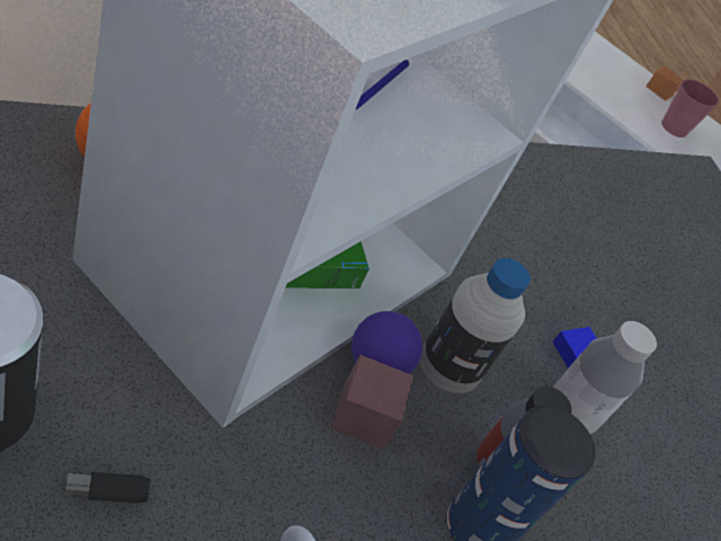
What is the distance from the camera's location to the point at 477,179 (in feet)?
2.48

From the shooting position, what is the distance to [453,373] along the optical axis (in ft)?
2.39

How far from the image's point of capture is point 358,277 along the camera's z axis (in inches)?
30.05

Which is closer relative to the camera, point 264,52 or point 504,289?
point 264,52

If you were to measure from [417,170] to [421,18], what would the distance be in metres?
0.19

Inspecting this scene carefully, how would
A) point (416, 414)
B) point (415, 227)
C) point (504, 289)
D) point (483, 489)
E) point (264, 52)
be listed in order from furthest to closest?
point (415, 227), point (416, 414), point (504, 289), point (483, 489), point (264, 52)

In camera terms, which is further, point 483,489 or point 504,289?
point 504,289

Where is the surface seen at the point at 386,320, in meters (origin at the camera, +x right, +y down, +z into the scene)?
(0.021, 0.039, 0.702)

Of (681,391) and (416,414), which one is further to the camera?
(681,391)

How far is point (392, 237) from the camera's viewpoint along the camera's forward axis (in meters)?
0.83

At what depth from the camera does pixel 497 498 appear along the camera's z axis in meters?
0.60

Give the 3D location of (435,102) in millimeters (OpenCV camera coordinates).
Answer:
(59, -132, 707)

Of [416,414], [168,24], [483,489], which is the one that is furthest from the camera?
[416,414]

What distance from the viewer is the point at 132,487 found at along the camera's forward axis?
23.44 inches

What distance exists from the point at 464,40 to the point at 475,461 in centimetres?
32.8

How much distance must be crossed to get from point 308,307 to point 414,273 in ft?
0.38

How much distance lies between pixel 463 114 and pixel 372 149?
10.3 cm

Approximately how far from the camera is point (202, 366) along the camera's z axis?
643 mm

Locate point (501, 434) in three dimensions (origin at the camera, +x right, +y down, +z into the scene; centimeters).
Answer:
(10.3, 12.0, 66.0)

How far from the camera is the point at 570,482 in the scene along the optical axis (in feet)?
1.87

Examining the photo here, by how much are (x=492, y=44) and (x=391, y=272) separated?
220 mm

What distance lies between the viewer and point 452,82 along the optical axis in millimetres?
732

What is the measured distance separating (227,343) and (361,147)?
0.550 ft
